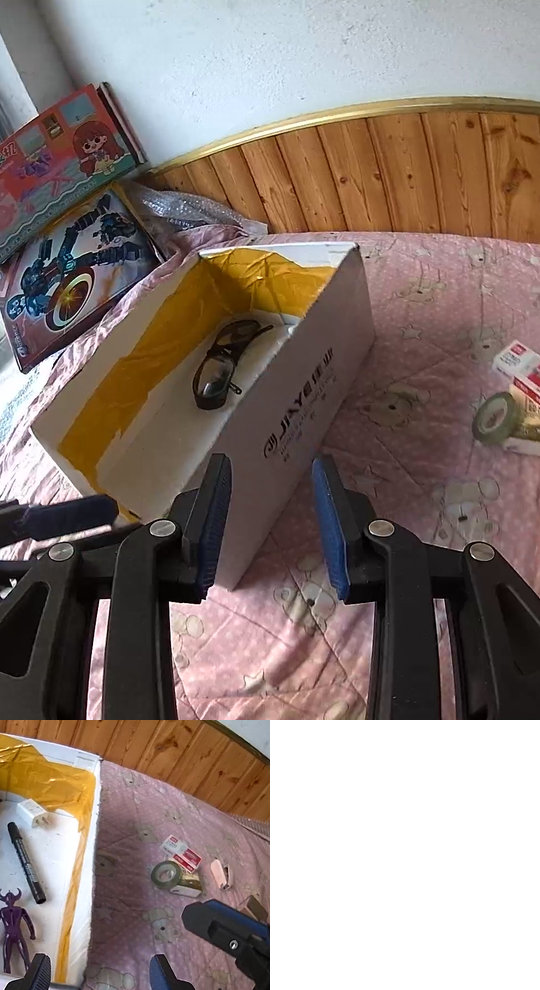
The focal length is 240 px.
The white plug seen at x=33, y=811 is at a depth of thirteen inches.
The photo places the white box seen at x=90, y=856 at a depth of seven inches.
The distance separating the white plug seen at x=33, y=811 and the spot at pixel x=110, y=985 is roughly ten inches.
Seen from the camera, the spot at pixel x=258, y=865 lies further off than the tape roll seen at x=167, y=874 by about ten inches.
